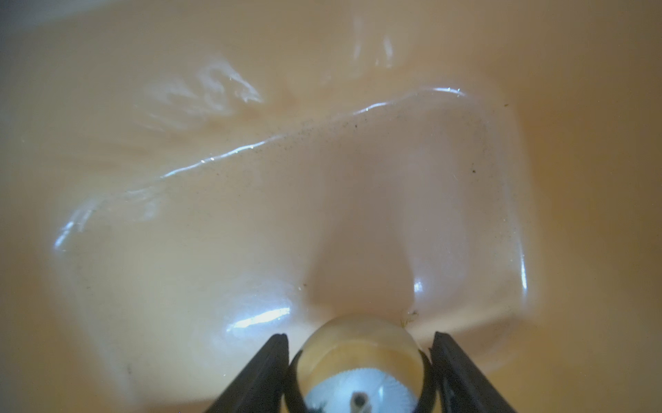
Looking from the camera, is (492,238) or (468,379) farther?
(492,238)

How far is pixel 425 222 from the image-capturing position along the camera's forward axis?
0.111 m

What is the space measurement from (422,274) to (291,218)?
69mm

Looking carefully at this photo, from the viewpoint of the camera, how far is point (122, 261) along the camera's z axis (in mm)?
109

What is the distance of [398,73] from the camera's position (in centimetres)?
9.9

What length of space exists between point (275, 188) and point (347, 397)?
0.257 feet

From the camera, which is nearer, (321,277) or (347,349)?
(347,349)

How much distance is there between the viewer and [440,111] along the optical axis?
104mm

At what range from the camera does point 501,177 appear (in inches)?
4.30

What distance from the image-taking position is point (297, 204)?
4.24 inches

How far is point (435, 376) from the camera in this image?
8.2 cm

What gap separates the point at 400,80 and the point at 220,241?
10.6cm

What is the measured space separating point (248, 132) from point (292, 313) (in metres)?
0.082

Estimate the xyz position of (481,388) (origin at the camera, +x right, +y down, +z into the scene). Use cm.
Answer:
(3.7, 4.4, 6.1)

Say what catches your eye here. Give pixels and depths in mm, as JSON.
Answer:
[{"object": "yellow tray", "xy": [250, 178], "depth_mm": 105}, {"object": "gold ornament", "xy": [358, 357], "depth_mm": 68}]

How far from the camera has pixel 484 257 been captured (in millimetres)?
114

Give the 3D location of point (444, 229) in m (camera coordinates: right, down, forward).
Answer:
(0.050, 0.008, 0.111)
